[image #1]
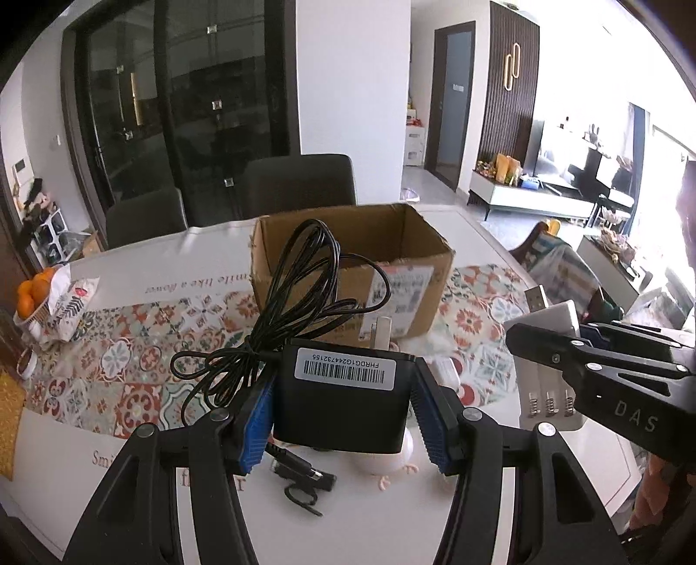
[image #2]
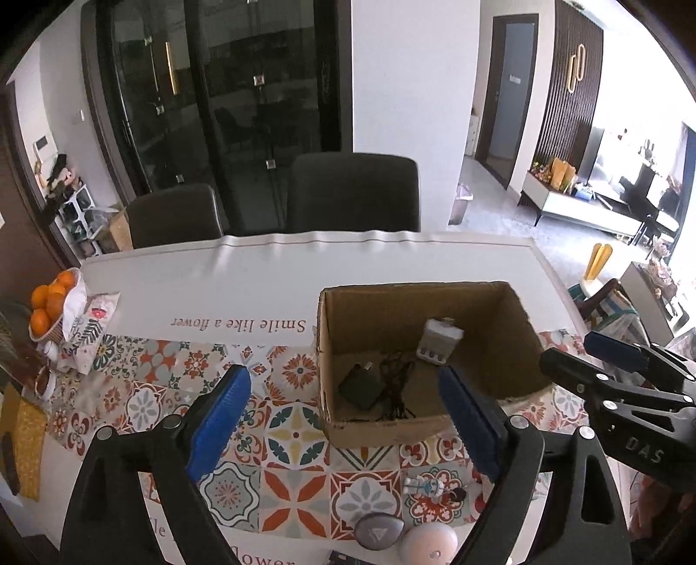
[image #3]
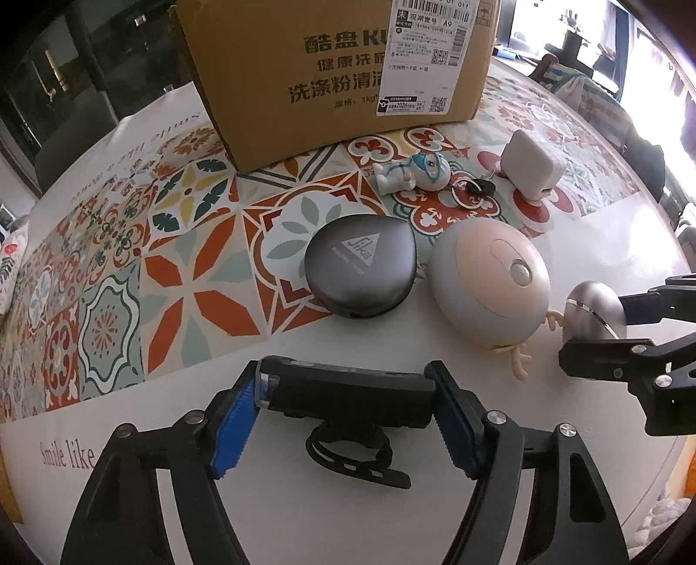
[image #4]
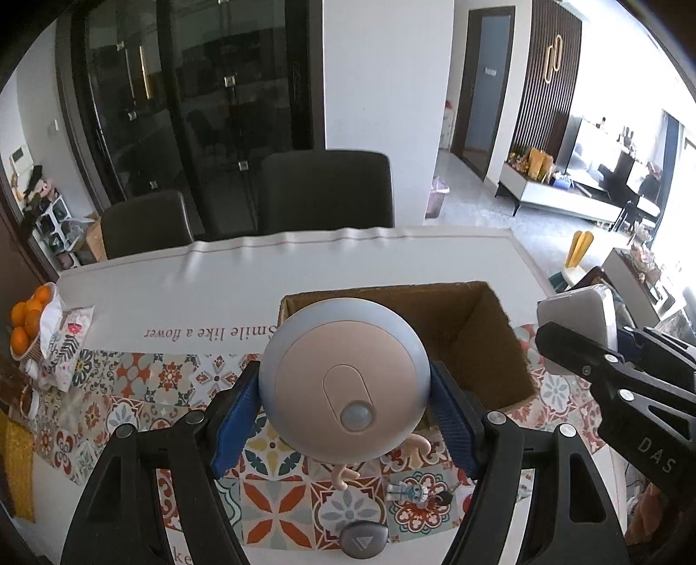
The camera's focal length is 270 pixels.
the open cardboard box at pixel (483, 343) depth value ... 29.5cm
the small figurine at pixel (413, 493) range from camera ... 24.2cm
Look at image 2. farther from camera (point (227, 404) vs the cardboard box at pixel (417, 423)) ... The cardboard box at pixel (417, 423)
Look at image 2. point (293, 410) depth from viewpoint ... 34.8cm
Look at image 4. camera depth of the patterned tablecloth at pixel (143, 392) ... 33.4cm
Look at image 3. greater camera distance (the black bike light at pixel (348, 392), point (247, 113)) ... Point (247, 113)
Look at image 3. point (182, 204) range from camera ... 18.3cm
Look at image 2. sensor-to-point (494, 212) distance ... 204.3cm
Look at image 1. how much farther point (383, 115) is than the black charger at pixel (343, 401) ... 113.6cm
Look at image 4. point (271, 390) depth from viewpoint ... 9.3cm
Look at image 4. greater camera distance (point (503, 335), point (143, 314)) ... Point (143, 314)
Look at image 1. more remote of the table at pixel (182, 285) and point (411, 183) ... Point (411, 183)
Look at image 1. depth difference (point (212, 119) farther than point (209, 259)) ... 58.9cm
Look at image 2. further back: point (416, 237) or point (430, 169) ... Point (430, 169)
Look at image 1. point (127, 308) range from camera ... 44.0cm
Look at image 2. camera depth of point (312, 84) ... 101.1cm
